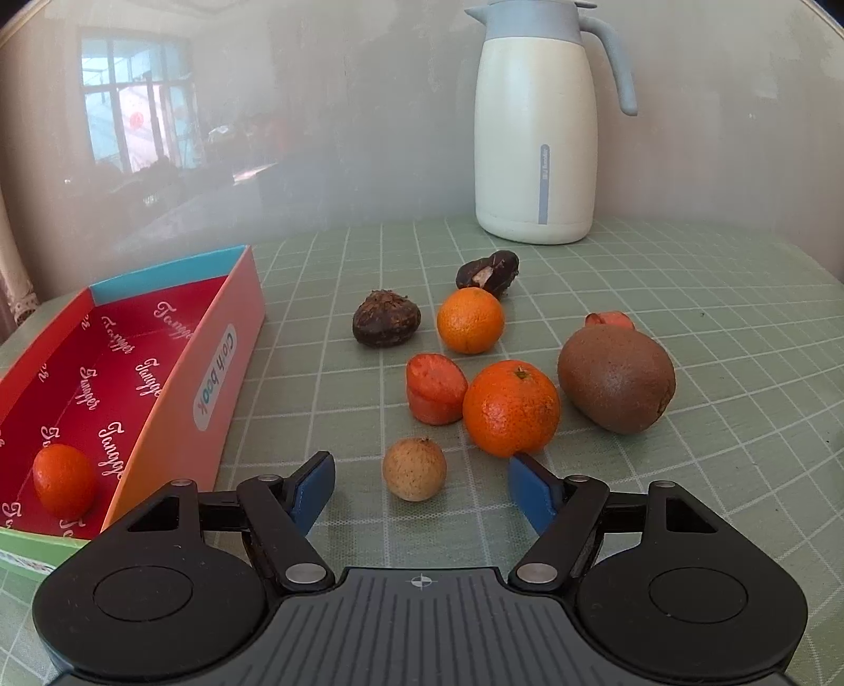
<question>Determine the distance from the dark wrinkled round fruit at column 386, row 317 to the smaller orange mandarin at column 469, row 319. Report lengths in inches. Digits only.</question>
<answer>1.9</answer>
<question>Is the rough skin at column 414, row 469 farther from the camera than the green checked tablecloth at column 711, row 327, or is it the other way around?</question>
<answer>green checked tablecloth</answer>
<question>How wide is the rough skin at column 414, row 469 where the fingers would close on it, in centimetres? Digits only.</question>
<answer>2.4</answer>
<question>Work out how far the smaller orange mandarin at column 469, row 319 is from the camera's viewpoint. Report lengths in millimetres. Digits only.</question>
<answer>205</answer>
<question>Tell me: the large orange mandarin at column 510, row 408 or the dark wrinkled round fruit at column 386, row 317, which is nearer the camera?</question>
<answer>large orange mandarin</answer>
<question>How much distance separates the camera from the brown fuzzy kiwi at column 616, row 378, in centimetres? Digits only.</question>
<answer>15.0</answer>
